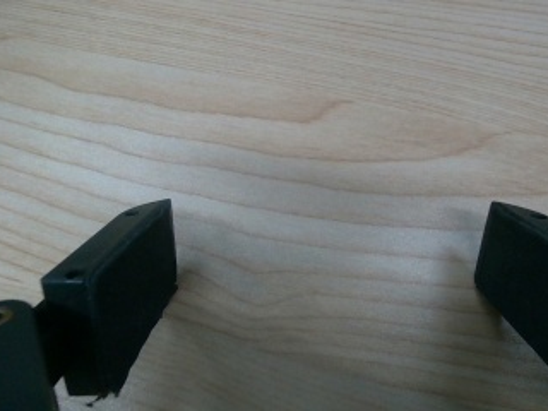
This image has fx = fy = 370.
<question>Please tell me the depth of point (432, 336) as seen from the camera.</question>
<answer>The camera is 0.092m from point (432, 336).</answer>
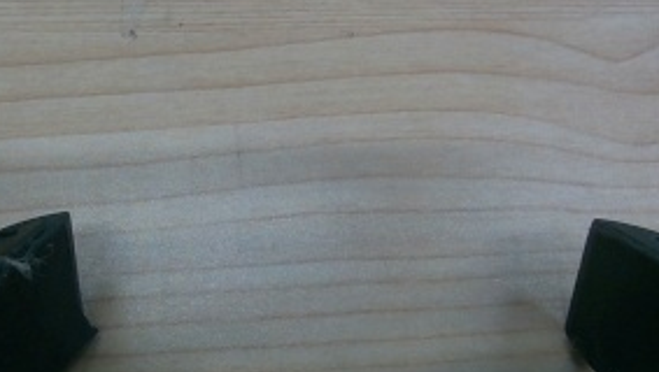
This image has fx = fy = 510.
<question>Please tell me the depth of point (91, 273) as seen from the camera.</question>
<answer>The camera is 0.098m from point (91, 273).</answer>
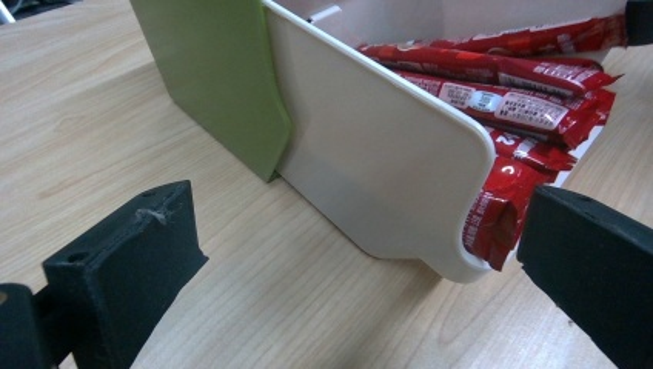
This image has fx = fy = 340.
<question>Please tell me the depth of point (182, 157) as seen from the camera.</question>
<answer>The camera is 0.227m from point (182, 157).</answer>
